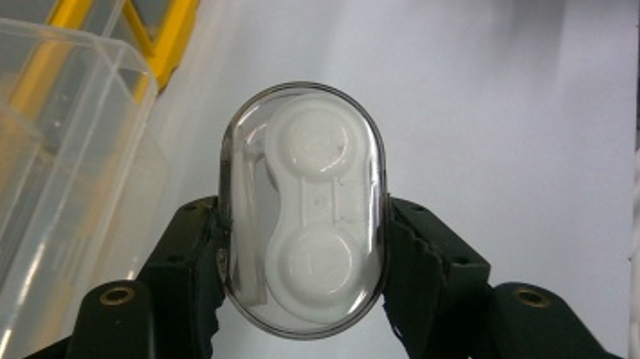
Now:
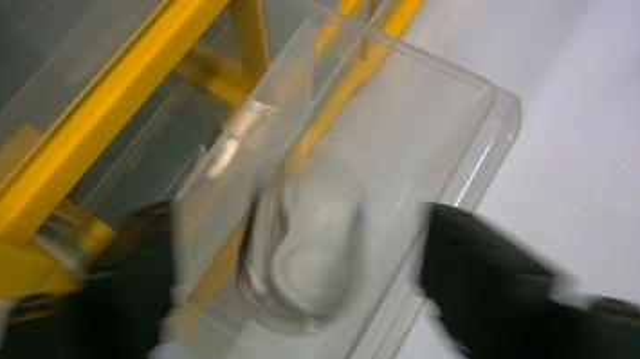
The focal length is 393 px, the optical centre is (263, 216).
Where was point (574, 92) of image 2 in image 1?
[365, 34]
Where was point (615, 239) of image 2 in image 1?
[437, 158]
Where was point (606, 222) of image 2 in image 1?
[425, 145]
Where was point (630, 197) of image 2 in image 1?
[438, 116]
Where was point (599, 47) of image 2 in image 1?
out of view
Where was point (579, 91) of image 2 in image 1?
[370, 31]
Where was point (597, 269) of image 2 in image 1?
[429, 192]
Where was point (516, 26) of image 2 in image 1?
out of view
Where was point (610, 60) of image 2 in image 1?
out of view
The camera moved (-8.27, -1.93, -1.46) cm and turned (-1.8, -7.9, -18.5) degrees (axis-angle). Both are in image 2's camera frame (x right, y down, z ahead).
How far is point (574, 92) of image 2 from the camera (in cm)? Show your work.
Match in image 1: (365, 34)
Lens distortion: small
Corrected for the turn = (365, 34) rotated by (1.8, 7.9, 18.5) degrees = (486, 62)
Disparity in x = 486 − 574 = -88 px
Pixels from centre = 486 − 263 = 223 px
Depth = (focal length × move right − pixels from centre × move ahead) / disparity = (393 × (-8.27) − 223 × (-1.46)) / (-88) = (-3250.11 − (-325.58)) / (-88) = -2924.53 / (-88) = 33.2 cm
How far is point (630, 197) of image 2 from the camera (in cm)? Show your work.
Match in image 1: (438, 116)
Lens distortion: small
Corrected for the turn = (438, 116) rotated by (1.8, 7.9, 18.5) degrees = (536, 170)
Disparity in x = 536 − 630 = -94 px
Pixels from centre = 536 − 263 = 273 px
Depth = (focal length × move right − pixels from centre × move ahead) / disparity = (393 × (-8.27) − 273 × (-1.46)) / (-94) = (-3250.11 − (-398.58)) / (-94) = -2851.53 / (-94) = 30.3 cm
